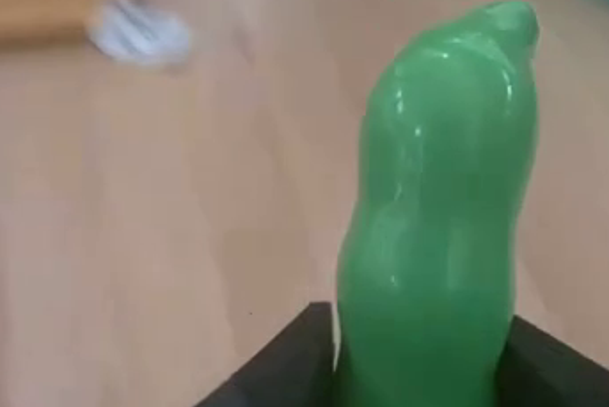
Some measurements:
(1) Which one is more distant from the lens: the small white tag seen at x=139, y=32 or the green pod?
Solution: The small white tag.
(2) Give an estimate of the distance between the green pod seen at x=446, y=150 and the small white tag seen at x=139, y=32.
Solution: 31.2 centimeters.
